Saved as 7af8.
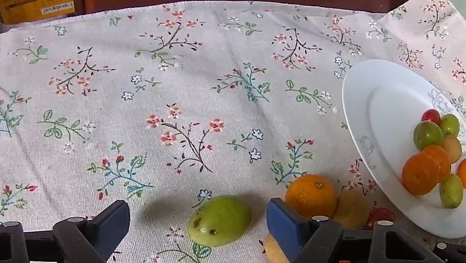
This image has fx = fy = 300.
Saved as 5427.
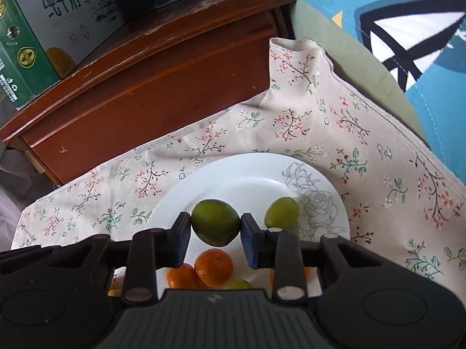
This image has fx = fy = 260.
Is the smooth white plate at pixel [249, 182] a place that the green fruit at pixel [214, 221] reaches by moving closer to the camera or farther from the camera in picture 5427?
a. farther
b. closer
a. farther
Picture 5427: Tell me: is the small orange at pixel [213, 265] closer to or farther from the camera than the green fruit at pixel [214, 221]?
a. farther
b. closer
a. farther
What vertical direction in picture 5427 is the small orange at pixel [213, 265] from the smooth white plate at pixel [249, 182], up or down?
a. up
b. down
b. down
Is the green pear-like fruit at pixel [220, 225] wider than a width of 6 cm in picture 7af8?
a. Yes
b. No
b. No
